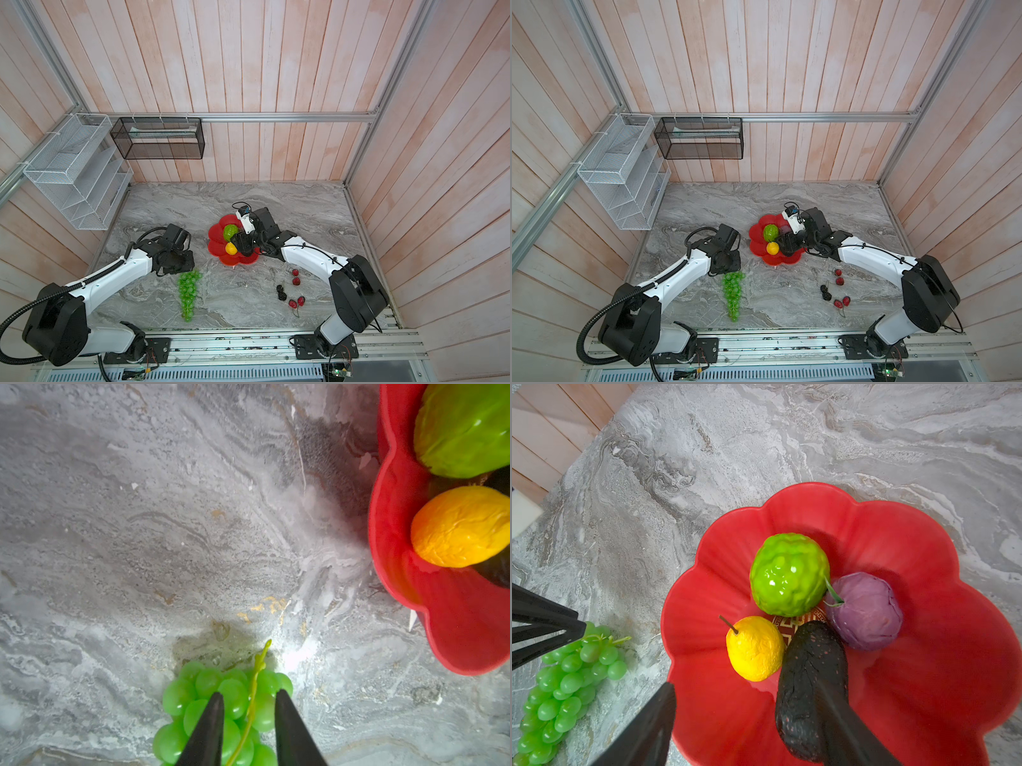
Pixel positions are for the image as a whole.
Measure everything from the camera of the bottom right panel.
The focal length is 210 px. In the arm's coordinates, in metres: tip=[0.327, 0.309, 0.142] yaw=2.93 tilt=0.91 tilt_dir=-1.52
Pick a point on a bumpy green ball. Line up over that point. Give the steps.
Bumpy green ball: pixel (789, 574)
Going straight down, the gripper lands at: (773, 682)
Gap right in the picture: about 0.022 m
Gap up in the picture: about 0.071 m
Picture right, in the arm's axes = (cos(yaw), sin(yaw)) = (cos(2.93), sin(2.93)) = (-0.978, 0.210)
Picture up, in the arm's axes = (-sin(yaw), cos(yaw)) = (-0.210, -0.978)
Move = gap right * picture right + gap up * picture up = 0.022 * (-0.978, 0.210) + 0.071 * (-0.210, -0.978) = (-0.036, -0.065) m
Target = tip + move = (0.327, 0.309) + (-0.036, -0.065) = (0.291, 0.244) m
Distance to move = sqrt((-0.036)^2 + (-0.065)^2) = 0.074 m
Lined up already (within 0.02 m)? 0.074 >= 0.02, so no
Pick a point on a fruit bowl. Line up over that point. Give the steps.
Fruit bowl: pixel (914, 532)
Going straight down, the gripper lands at: (773, 682)
Gap right in the picture: about 0.120 m
Gap up in the picture: about 0.102 m
Picture right, in the arm's axes = (cos(yaw), sin(yaw)) = (cos(2.93), sin(2.93)) = (-0.978, 0.210)
Picture up, in the arm's axes = (-sin(yaw), cos(yaw)) = (-0.210, -0.978)
Move = gap right * picture right + gap up * picture up = 0.120 * (-0.978, 0.210) + 0.102 * (-0.210, -0.978) = (-0.139, -0.075) m
Target = tip + move = (0.327, 0.309) + (-0.139, -0.075) = (0.188, 0.234) m
Distance to move = sqrt((-0.139)^2 + (-0.075)^2) = 0.158 m
Lined up already (within 0.02 m)? 0.158 >= 0.02, so no
